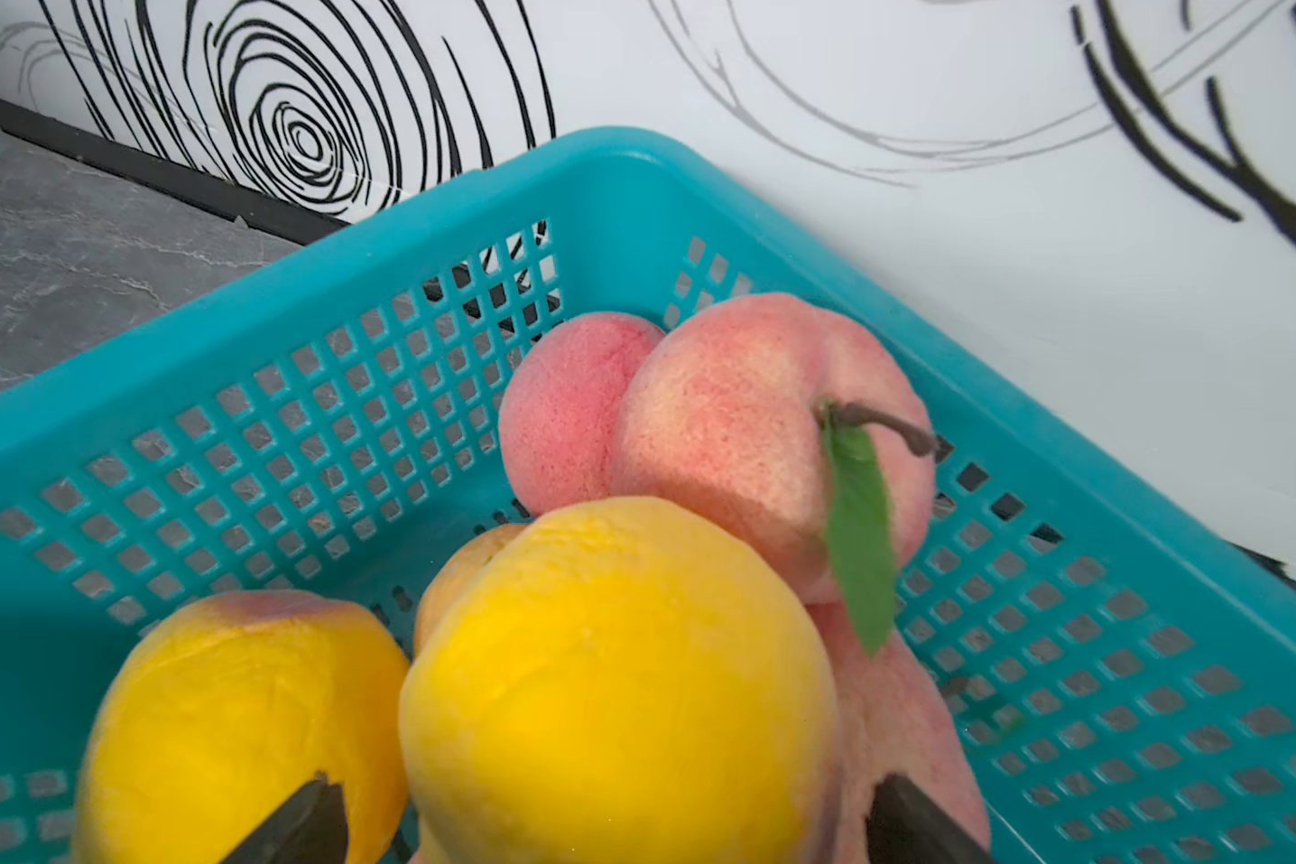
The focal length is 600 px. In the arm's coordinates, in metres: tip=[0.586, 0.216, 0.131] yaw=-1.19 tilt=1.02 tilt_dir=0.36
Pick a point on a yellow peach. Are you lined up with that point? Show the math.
Yellow peach: at (623, 687)
Where the gripper would land if it went straight down: (610, 745)
Offset right in the image ~ 0.001 m
Offset up in the image ~ 0.005 m
Image right, in the arm's axes = (cos(yaw), sin(yaw)) = (cos(-1.19), sin(-1.19)) = (0.372, -0.928)
Image up, in the arm's axes = (-sin(yaw), cos(yaw)) = (0.928, 0.372)
Move = offset right * image right + offset up * image up = 0.001 * (0.372, -0.928) + 0.005 * (0.928, 0.372) = (0.005, 0.001) m
Target = tip + move = (0.586, 0.216) + (0.005, 0.001) = (0.591, 0.217) m
Distance to move = sqrt(0.005**2 + 0.001**2) = 0.005 m
Lined up (within 0.02 m)? 0.005 < 0.02, so yes
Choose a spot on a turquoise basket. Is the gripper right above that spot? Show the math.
Turquoise basket: at (228, 473)
Where the gripper would land if it went straight down: (610, 745)
Offset right in the image ~ -0.107 m
Offset up in the image ~ 0.066 m
Image right, in the arm's axes = (cos(yaw), sin(yaw)) = (cos(-1.19), sin(-1.19)) = (0.372, -0.928)
Image up, in the arm's axes = (-sin(yaw), cos(yaw)) = (0.928, 0.372)
Move = offset right * image right + offset up * image up = -0.107 * (0.372, -0.928) + 0.066 * (0.928, 0.372) = (0.021, 0.124) m
Target = tip + move = (0.586, 0.216) + (0.021, 0.124) = (0.607, 0.340) m
Distance to move = sqrt(0.021**2 + 0.124**2) = 0.126 m
Lined up (within 0.02 m)? 0.126 >= 0.02, so no
